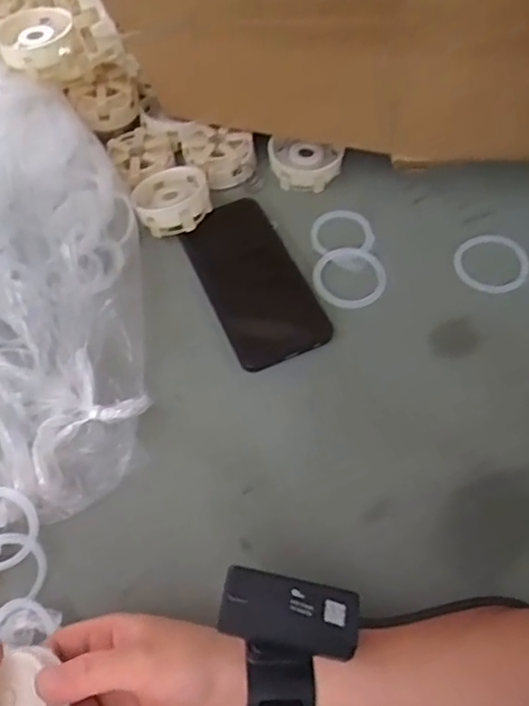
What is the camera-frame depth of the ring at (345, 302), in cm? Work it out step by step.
Edge pixels: (312, 278), (386, 279)
True size parallel to the image plane ≈ 6.2 cm
Size in the image = √((386 − 312)² + (279 − 278)²) = 74 px
Focal length ≈ 610 px
Distance = focal length × true size / size in the image = 610 × 6.2 / 74 = 51.1 cm
